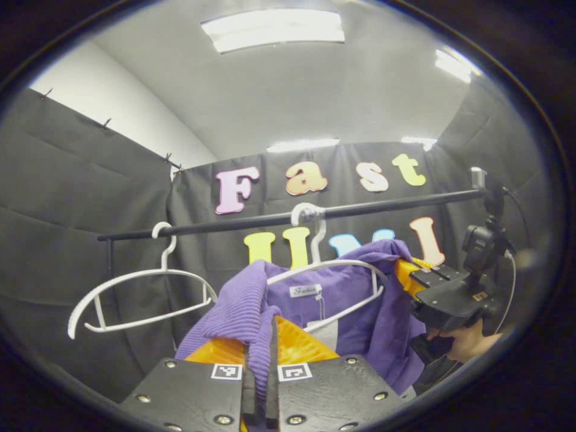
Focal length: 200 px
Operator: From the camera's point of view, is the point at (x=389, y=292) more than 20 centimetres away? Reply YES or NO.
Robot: YES.
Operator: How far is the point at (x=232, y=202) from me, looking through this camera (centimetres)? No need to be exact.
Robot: 111 centimetres from the camera.
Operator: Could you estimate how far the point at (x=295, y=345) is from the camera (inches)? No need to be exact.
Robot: I'd estimate 3 inches.
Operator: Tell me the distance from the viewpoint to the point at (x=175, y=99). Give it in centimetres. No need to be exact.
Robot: About 163 centimetres from the camera.
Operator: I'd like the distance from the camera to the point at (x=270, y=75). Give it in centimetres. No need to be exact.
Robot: That's 152 centimetres.
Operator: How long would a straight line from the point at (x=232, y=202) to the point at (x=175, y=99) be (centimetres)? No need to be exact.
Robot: It's about 190 centimetres.
